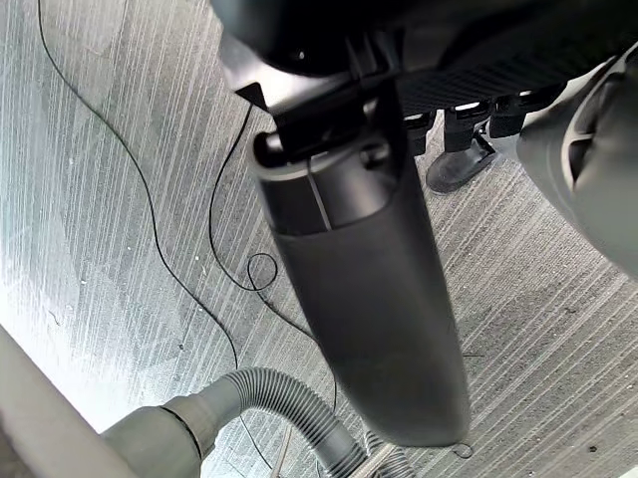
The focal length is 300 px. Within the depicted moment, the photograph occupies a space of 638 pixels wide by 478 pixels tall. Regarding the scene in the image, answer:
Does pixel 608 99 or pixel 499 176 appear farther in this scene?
pixel 499 176

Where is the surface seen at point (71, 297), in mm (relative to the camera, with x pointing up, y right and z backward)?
(-185, -872, -1024)

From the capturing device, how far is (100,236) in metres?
0.915

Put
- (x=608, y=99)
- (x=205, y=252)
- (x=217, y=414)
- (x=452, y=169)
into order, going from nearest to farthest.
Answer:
(x=608, y=99), (x=217, y=414), (x=452, y=169), (x=205, y=252)

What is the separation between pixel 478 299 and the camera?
2.136ft

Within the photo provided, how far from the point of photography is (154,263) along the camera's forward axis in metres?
0.882

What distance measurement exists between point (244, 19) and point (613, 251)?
170 mm

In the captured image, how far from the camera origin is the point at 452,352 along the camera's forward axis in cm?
6.3

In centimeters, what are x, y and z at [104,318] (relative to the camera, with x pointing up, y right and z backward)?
(-25.2, -74.5, -100.8)

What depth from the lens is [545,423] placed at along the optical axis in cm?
67.8

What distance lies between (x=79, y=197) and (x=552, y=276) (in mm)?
1247

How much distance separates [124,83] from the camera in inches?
28.94

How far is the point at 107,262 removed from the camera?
937 mm

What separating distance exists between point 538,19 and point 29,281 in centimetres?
150.3

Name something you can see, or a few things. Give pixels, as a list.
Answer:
- grey ribbed hose [259, 393]

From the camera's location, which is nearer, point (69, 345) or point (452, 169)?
point (452, 169)

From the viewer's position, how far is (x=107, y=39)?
0.717m

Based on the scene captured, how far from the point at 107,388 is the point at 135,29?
1.174m
